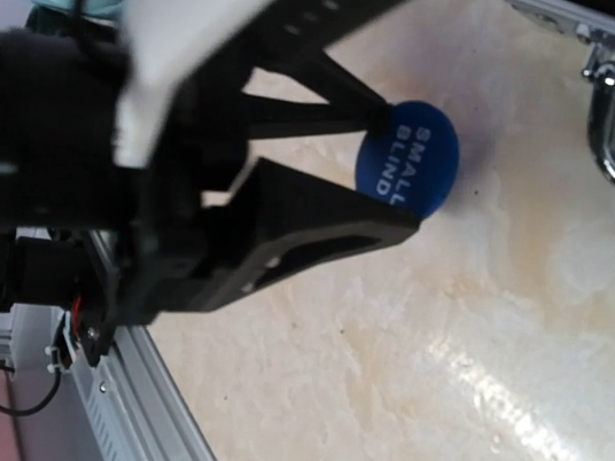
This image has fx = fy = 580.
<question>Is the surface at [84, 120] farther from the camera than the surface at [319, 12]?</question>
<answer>yes</answer>
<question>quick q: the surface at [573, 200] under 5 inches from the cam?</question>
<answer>no</answer>
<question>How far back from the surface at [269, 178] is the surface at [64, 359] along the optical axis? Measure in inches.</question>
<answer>around 16.3 inches</answer>
